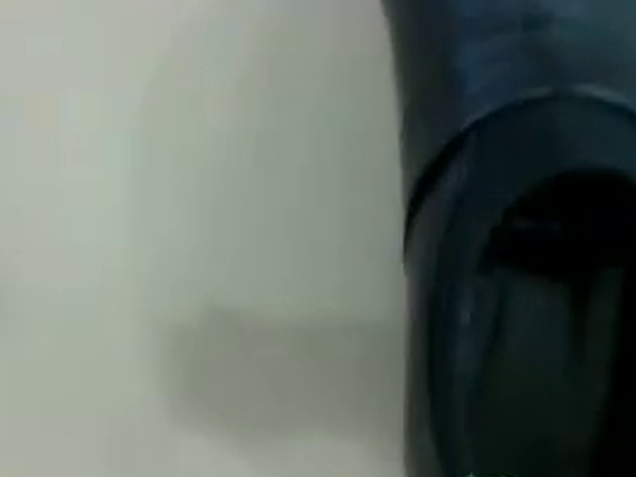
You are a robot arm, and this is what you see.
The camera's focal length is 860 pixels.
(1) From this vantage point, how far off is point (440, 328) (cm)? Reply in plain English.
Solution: About 19.0 cm.
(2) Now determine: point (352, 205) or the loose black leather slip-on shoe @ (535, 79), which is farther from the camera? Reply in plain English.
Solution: Point (352, 205) is more distant.
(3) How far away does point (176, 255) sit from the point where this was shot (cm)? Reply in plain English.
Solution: Maybe 26.9 cm.
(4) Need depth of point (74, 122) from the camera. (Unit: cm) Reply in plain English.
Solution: That's 26.3 cm.
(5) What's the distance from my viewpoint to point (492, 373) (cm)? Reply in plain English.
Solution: Close to 24.5 cm.
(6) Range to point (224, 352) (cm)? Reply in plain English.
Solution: Depth: 27.4 cm.
